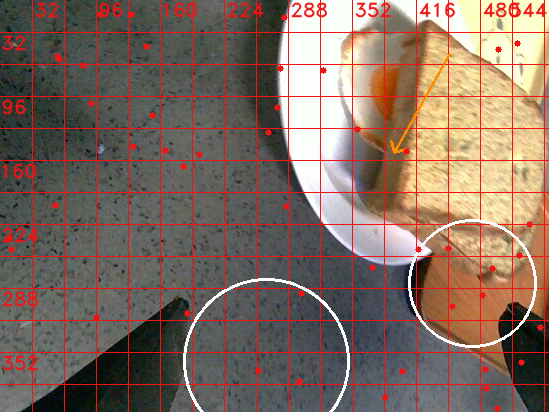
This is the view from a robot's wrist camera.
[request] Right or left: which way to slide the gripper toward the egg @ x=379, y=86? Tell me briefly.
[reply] Right, judging by the image.
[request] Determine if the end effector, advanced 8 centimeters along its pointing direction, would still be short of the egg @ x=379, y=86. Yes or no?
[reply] Yes.
